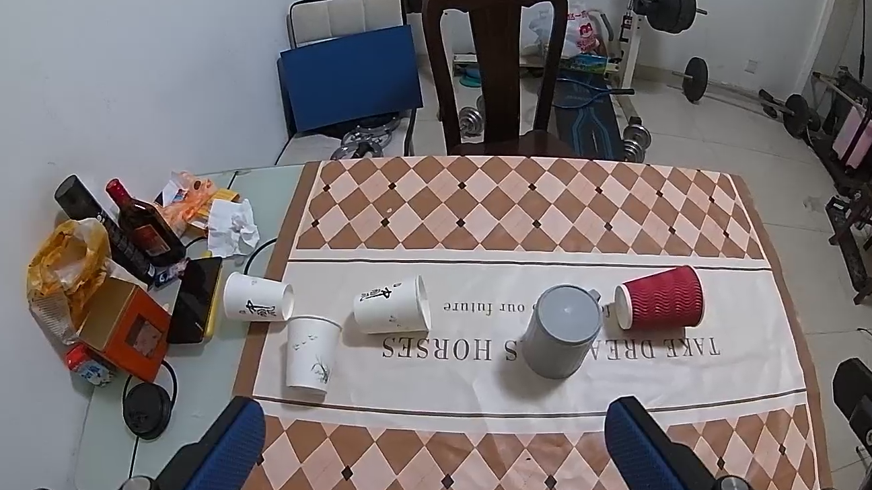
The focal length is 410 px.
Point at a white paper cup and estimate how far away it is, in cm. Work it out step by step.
Position in the image: (389, 309)
Endpoints: (385, 284), (397, 332)
Span in the image = sqrt((397 - 385)^2 + (332 - 284)^2) = 49 px
True span: about 6.5 cm
Distance = focal length * true span / span in the image = 410 * 6.5 / 49 = 54.4 cm
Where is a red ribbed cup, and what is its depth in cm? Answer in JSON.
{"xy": [666, 300], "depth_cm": 49.1}
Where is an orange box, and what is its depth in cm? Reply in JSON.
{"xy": [124, 327], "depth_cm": 48.7}
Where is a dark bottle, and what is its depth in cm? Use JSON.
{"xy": [151, 233], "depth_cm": 61.1}
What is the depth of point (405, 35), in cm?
120.1
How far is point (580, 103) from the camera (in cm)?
180.5
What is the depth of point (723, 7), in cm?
168.6
